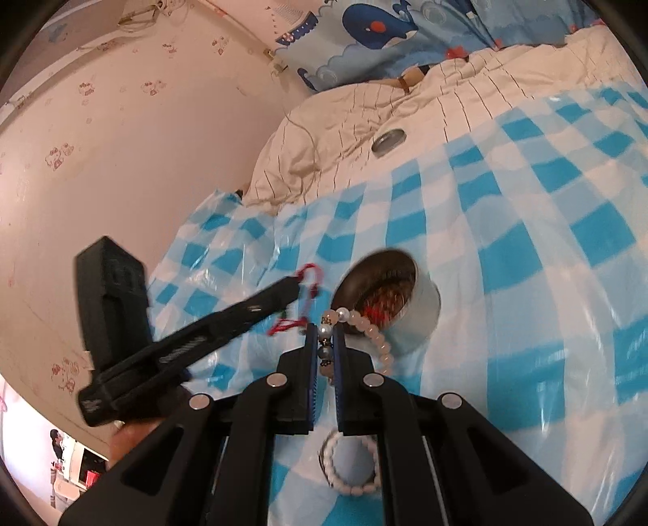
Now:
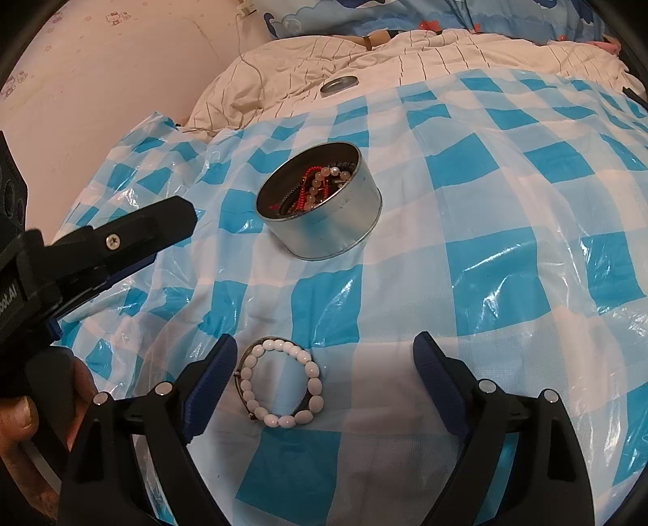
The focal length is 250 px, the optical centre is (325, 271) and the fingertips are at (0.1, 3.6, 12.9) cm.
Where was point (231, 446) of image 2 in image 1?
[313, 506]
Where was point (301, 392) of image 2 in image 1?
[369, 470]
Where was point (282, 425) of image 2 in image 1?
[353, 493]
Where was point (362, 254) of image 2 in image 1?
[423, 362]
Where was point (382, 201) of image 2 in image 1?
[441, 300]
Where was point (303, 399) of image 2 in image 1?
[370, 476]
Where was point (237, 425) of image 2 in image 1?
[318, 490]
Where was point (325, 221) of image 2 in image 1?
[393, 334]
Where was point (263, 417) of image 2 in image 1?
[339, 487]
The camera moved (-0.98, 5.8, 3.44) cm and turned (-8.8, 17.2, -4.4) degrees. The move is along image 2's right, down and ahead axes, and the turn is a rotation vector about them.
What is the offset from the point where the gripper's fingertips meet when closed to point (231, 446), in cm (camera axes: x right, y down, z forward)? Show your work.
Match in image 1: (313, 506)
Lens distortion: too large to triangulate
Depth by eye: about 11.8 cm
Right of the camera: about -5.8 cm
Down from the camera: about 10.9 cm
From the fingertips = (right, down, depth) - fingertips = (-5.8, 10.9, 11.8) - (0.1, 3.6, 12.9) = (-5.9, 7.3, -1.1) cm
Would the fingertips close on that exact spot? no
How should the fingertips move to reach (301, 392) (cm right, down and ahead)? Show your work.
Match in image 1: (369, 470)
Lens distortion: too large to triangulate
Depth by eye: about 13.4 cm
Right of the camera: about -1.4 cm
Down from the camera: about 7.1 cm
From the fingertips = (right, down, depth) - fingertips = (-1.4, 7.1, 13.4) - (0.1, 3.6, 12.9) = (-1.5, 3.5, 0.5) cm
Would the fingertips close on that exact spot? no
